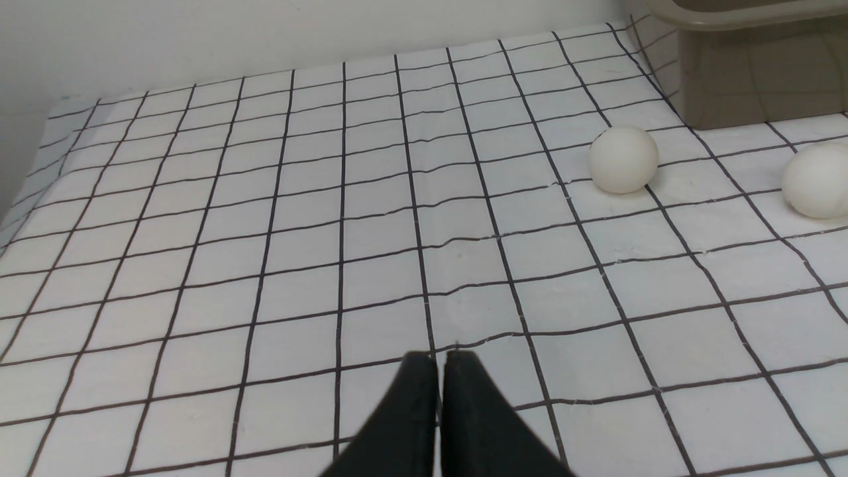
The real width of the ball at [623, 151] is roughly 0.039 meters.
